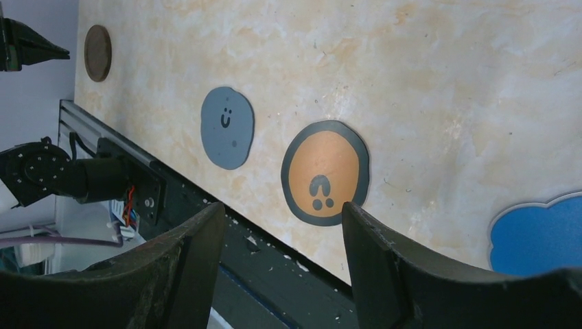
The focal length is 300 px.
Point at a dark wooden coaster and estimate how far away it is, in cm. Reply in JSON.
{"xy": [97, 41], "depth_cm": 47.6}
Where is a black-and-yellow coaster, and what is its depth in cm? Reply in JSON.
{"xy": [326, 160], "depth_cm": 24.7}
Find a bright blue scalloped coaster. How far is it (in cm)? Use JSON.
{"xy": [536, 229], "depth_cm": 16.8}
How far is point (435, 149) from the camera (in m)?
0.198
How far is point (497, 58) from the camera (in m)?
0.174
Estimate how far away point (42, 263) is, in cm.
70.2
